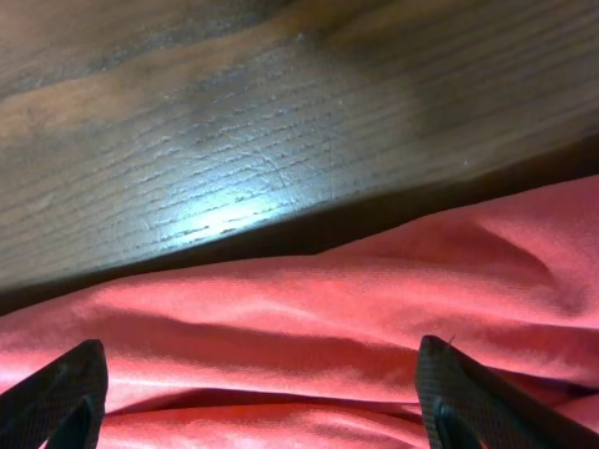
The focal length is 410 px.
Operator: Tell me if pixel (144,317) is nearer to the camera than 0.29 meters. Format: JSON
Robot: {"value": true}
Operator: distance camera pixel (141,247)
Report lengths in m. Format: JSON
Robot: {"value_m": 0.153}
Operator: Is the gap between the camera and pixel (365,135) smaller than 0.24 meters? Format: JSON
Robot: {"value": true}
